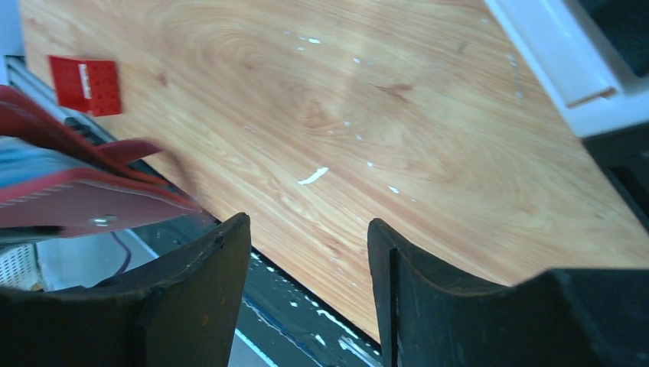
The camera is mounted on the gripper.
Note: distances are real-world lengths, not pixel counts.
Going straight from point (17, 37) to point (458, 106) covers 70.3cm.
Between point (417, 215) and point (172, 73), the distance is 28.3cm.
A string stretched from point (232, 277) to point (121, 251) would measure 49.8cm.
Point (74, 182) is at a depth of 9.2cm.
